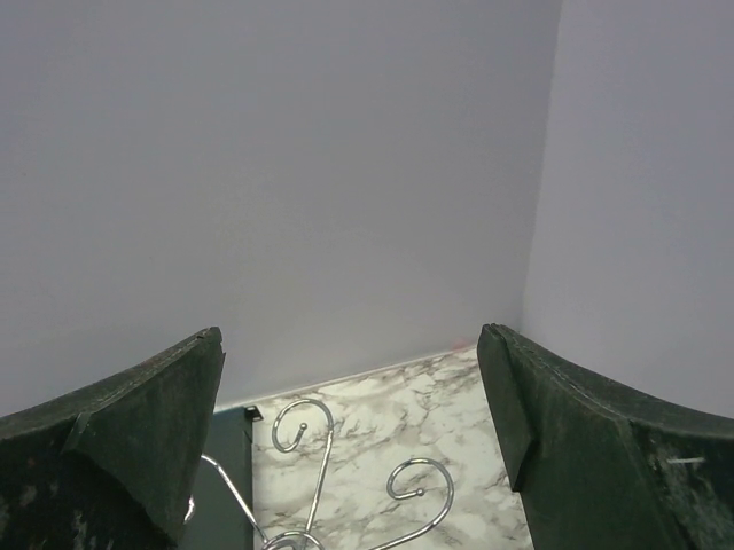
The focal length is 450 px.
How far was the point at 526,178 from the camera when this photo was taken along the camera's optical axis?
0.624 meters

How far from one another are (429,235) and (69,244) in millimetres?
471

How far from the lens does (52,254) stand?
1.823 feet

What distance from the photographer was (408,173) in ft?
1.910

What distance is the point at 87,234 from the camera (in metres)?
0.547

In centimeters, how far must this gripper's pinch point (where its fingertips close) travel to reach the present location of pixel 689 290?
40.2

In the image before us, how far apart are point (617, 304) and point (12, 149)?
0.694m

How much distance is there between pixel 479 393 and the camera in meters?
0.747

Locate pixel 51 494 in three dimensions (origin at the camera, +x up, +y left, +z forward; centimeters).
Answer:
(-3.4, 5.1, 7.1)

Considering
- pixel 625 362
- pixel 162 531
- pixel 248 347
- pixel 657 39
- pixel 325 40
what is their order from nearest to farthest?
pixel 162 531 → pixel 657 39 → pixel 325 40 → pixel 625 362 → pixel 248 347

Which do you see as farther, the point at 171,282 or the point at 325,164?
the point at 171,282

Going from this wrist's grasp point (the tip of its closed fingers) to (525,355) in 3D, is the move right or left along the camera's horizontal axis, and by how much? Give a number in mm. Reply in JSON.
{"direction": "right", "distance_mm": 45}

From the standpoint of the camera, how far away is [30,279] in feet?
1.872

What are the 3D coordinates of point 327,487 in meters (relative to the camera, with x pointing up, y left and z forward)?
(-0.309, 0.064, 0.661)

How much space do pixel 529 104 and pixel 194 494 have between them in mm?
693

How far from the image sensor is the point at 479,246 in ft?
2.257

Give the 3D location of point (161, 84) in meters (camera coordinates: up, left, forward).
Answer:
(0.200, 0.216, 0.459)

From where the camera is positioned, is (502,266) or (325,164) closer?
(325,164)

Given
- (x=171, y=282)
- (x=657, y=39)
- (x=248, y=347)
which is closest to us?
(x=657, y=39)

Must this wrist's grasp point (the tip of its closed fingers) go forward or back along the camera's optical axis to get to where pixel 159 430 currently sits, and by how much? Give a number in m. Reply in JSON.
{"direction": "back", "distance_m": 0.043}

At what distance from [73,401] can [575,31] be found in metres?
0.564

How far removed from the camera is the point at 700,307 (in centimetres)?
40.6

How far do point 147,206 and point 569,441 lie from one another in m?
0.562

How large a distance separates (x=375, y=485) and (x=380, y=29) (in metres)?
0.595

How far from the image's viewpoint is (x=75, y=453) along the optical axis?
0.250ft

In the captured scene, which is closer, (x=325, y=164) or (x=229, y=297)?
(x=325, y=164)

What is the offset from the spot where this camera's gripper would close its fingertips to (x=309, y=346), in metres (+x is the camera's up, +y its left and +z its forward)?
(-0.094, 0.097, 0.601)
